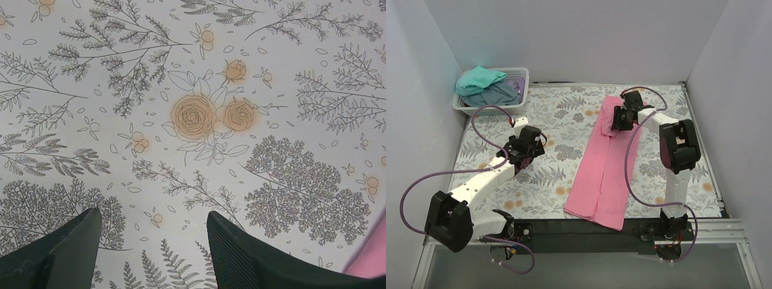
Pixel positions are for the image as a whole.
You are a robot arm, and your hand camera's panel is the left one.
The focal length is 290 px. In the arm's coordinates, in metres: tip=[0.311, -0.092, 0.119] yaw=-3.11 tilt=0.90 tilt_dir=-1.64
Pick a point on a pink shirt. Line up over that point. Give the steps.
Pink shirt: pixel (378, 257)
Spot straight below the gripper: (138, 205)
Offset right in the picture ≈ 0.215 m
Offset up in the picture ≈ -0.048 m
Picture right, in the arm's axes = (cos(yaw), sin(yaw)) = (cos(-3.11), sin(-3.11)) = (-1.000, -0.032)
Picture up, in the arm's axes = (-sin(yaw), cos(yaw)) = (0.032, -1.000)
Move = offset right · picture right + offset up · picture up = 0.215 · (-1.000, -0.032) + (-0.048) · (0.032, -1.000) = (-0.217, 0.041) m
Goal = tip + move = (0.311, -0.092) + (-0.217, 0.041) = (0.094, -0.051) m
Length of the move = √((-0.217)² + 0.041²) = 0.221 m
Lined up before the move (within 0.02 m)? 0.221 ≥ 0.02, so no
